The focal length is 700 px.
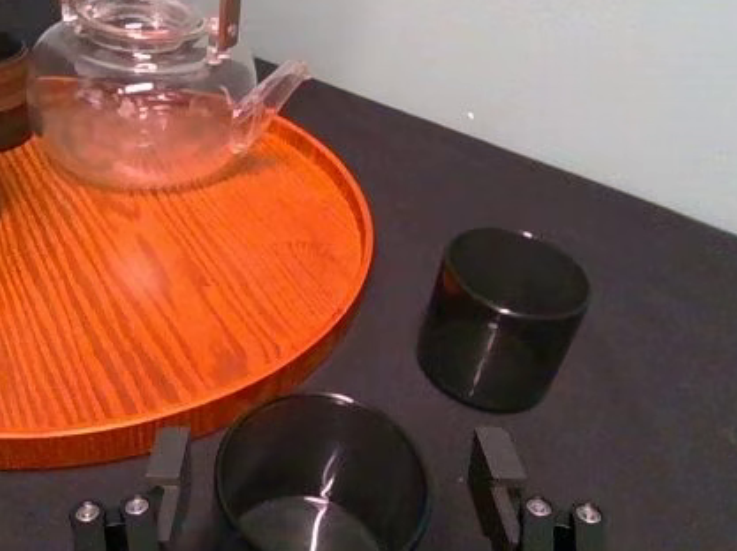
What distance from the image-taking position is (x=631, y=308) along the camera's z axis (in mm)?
415

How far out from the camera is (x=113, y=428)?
25.8cm

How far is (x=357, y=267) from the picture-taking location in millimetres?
391

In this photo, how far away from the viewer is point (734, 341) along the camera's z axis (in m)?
0.41

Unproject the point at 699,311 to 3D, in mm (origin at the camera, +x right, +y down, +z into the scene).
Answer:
(192, 21, 425)

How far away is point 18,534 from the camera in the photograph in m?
0.24

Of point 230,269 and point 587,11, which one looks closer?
point 230,269

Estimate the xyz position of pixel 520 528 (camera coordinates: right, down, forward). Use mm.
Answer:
(33, 56, 158)

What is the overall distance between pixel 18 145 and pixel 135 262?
14.5 centimetres

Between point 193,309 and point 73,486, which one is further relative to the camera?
point 193,309

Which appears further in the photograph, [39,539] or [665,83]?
[665,83]

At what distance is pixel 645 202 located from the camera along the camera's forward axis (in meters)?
0.52

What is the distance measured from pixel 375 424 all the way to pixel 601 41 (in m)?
0.38

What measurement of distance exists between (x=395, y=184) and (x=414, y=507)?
0.29 m

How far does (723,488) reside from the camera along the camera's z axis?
12.52 inches

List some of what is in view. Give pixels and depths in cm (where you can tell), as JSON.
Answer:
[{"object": "dark smoky glass", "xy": [322, 484]}, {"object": "tray", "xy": [91, 301], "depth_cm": 33.4}, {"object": "clear glass teapot", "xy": [147, 87]}]

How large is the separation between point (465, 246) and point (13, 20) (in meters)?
0.52

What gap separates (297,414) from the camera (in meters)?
0.25
